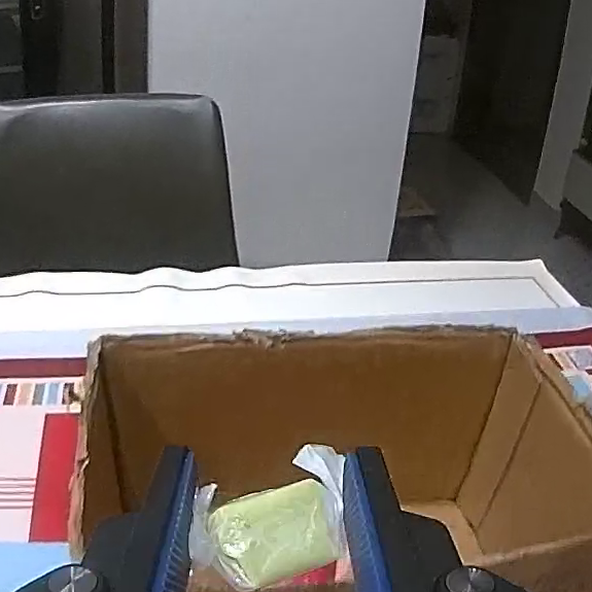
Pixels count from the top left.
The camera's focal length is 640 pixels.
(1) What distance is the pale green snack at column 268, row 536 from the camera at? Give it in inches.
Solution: 4.4 in
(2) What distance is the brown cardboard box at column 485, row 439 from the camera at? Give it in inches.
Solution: 14.4 in
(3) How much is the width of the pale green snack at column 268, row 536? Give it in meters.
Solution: 0.022 m
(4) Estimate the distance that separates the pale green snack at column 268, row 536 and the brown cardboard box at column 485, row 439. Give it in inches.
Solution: 11.3 in
